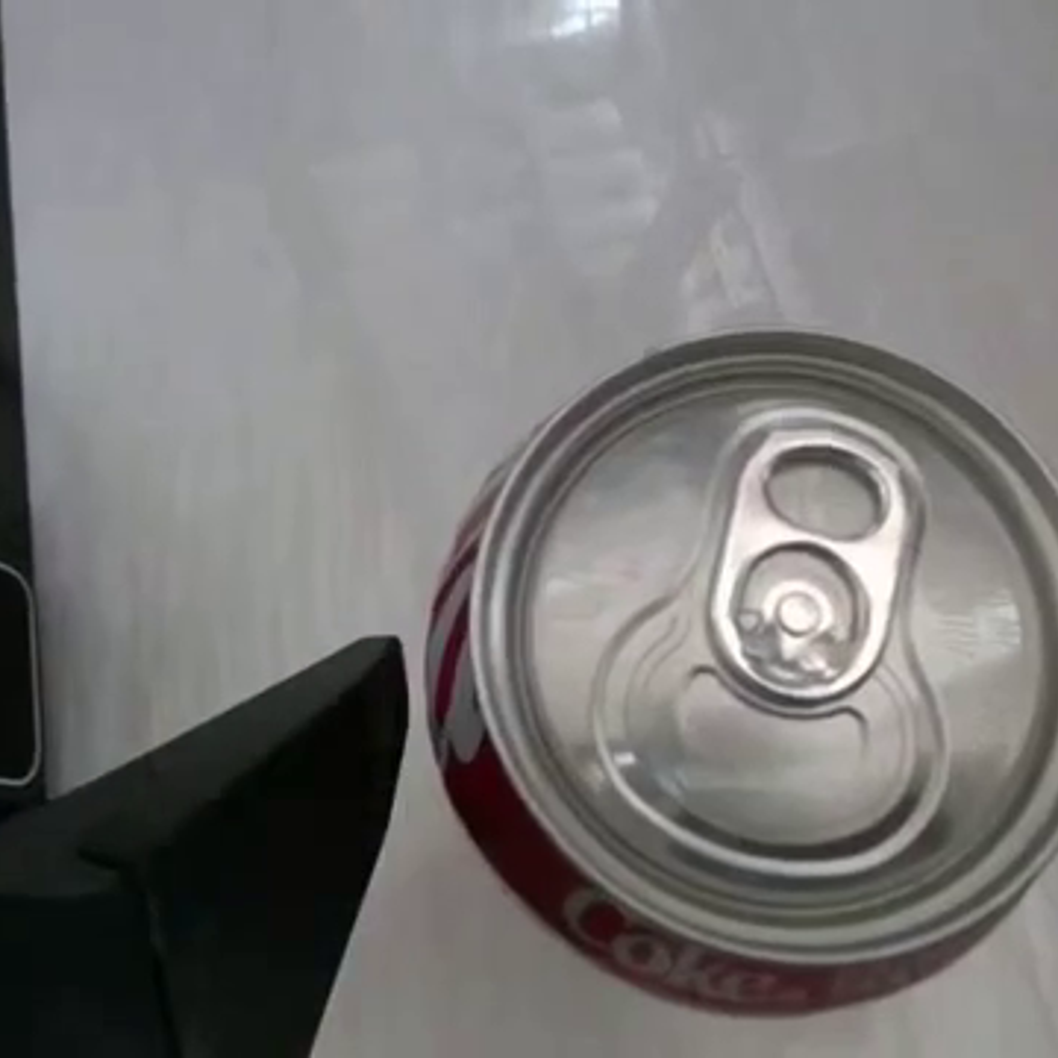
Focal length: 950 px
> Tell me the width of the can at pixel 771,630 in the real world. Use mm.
Probably around 62 mm.
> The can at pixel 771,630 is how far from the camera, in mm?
Somewhere near 84 mm.
